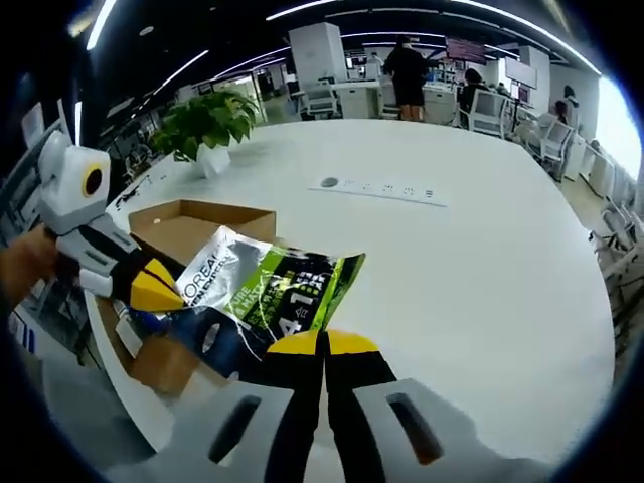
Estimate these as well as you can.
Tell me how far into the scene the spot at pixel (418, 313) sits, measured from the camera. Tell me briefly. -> Around 219 mm.
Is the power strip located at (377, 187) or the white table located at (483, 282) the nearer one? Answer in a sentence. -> The white table is the nearer one.
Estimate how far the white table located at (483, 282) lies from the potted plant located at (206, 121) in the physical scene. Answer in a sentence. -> They're about 754 mm apart.
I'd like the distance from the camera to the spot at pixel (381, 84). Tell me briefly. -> About 2235 mm.
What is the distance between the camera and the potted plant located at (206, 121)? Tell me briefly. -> Somewhere near 500 mm.
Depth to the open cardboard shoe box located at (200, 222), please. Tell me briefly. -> Looks like 389 mm.
